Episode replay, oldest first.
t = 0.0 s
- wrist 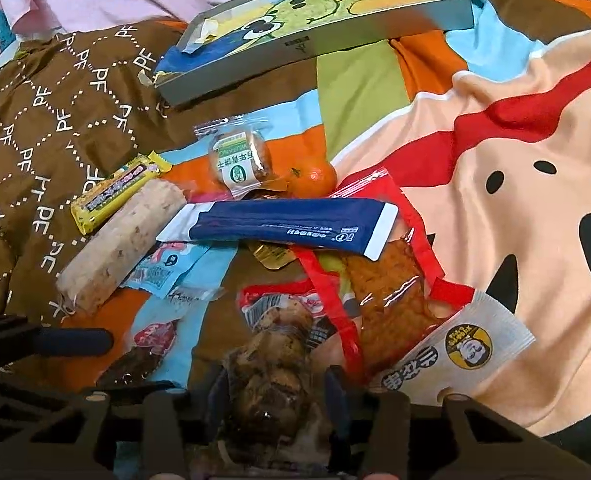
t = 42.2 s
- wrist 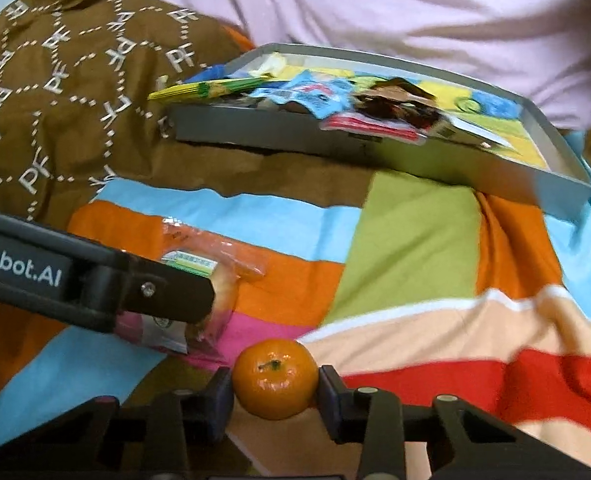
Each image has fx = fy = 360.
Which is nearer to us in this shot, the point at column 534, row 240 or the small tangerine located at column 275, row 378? The closer one is the small tangerine located at column 275, row 378.
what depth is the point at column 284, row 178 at Around 25 cm.
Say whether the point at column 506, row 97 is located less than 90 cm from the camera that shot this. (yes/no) yes
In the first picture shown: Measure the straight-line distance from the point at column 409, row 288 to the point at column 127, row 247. Best guess: 20 cm.
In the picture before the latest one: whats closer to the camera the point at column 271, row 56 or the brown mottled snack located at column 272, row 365 The brown mottled snack located at column 272, row 365 sits closer.
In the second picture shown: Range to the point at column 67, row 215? I'd say 23 cm.
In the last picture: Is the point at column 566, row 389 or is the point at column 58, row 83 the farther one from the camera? The point at column 58, row 83.
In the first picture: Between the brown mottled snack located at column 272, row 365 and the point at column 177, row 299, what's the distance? About 12 cm apart.
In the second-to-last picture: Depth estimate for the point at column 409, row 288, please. 17 cm.
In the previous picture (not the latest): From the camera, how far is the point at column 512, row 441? I'd estimate 6 cm.
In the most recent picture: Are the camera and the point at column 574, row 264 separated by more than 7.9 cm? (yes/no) yes
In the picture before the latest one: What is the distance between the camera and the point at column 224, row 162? The point at column 224, row 162 sits about 29 cm away.
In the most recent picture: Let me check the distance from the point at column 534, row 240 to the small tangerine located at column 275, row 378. Somewhere around 18 cm.
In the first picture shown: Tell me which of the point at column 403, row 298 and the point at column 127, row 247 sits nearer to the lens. It's the point at column 403, row 298.
